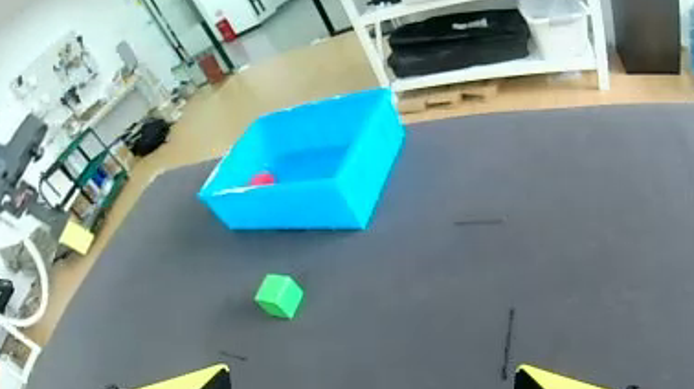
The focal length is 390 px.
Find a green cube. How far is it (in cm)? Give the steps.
Location: (276, 294)
Endpoints: (260, 282), (298, 308)
Size in pixels = √((298 - 260)² + (308 - 282)²) = 46 px
Actual size ≈ 4.5 cm
Depth = focal length × actual size / size in pixels = 390 × 4.5 / 46 = 38.2 cm
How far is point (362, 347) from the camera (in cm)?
31.4
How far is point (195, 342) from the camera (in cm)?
39.2
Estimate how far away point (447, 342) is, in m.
0.289
